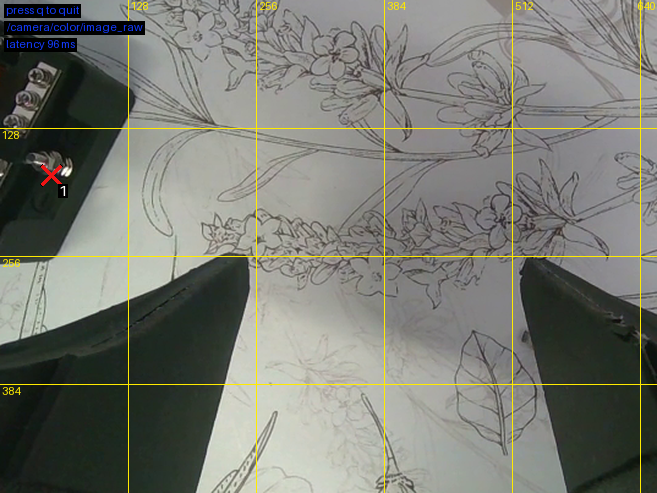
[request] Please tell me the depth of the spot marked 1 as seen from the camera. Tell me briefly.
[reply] 19.0 cm, roughly.
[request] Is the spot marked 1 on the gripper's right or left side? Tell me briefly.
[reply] It's left for the spot marked 1.
